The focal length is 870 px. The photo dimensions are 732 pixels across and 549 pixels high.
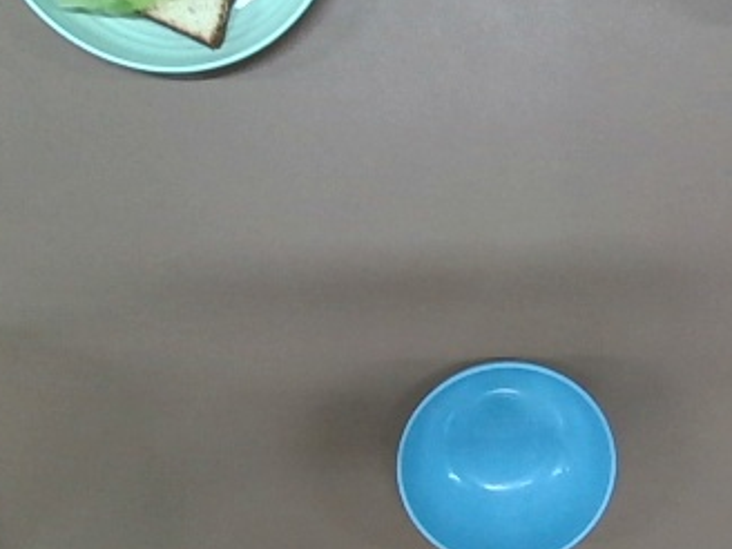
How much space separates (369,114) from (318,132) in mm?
34

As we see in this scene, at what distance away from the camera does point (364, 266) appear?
566 millimetres

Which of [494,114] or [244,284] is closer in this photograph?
[494,114]

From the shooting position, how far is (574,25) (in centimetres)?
52.4

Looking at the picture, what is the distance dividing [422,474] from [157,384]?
0.18 m

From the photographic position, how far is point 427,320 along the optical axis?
1.866ft

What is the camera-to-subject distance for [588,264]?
55.1 cm

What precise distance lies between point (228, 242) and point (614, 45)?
0.27 metres

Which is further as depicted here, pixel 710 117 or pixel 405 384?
pixel 405 384

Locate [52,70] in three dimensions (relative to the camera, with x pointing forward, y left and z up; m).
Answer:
(0.562, 0.188, 0.124)

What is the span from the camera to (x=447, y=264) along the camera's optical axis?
56.0 cm

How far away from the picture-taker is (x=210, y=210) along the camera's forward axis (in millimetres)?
569

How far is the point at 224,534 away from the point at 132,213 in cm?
22.5

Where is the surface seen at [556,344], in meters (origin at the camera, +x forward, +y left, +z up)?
(0.563, -0.127, -0.047)

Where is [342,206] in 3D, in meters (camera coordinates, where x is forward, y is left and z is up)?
(0.560, 0.013, 0.043)

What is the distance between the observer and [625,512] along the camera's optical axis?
581mm

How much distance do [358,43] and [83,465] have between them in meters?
0.33

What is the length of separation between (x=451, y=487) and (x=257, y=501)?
0.13 meters

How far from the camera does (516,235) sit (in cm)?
55.2

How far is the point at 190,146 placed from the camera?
0.56 metres

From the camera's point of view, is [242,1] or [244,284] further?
[244,284]
